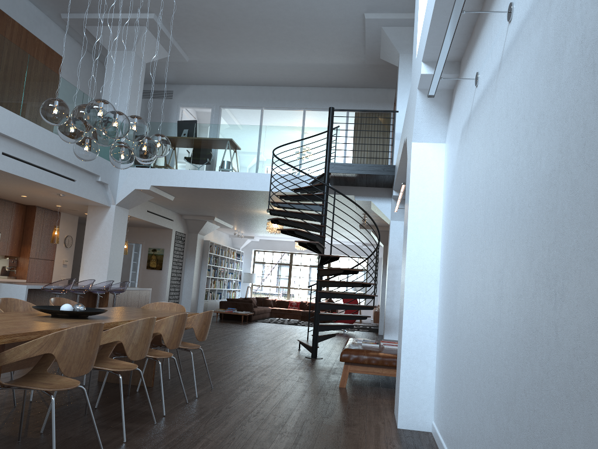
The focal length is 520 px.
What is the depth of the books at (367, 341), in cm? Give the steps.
Edge pixels: (355, 341), (375, 341)
Physical span: about 27.0 cm
Apparent span = 375 - 355 = 20 px
Distance = focal length * physical span / apparent span = 520 * 27.0 / 20 = 702.0 cm
